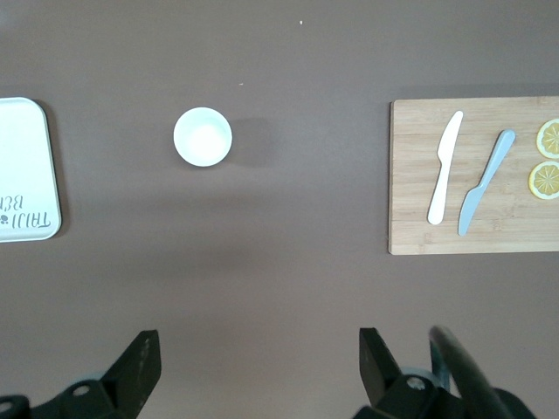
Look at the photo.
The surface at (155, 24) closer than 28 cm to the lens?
nope
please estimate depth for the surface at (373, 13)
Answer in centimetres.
49.8 cm
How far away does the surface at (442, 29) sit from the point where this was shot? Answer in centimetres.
50.1 cm
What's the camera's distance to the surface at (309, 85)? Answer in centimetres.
51.3 cm
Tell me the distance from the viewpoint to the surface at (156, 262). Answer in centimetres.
55.2 cm
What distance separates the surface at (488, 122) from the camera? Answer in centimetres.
51.0 cm
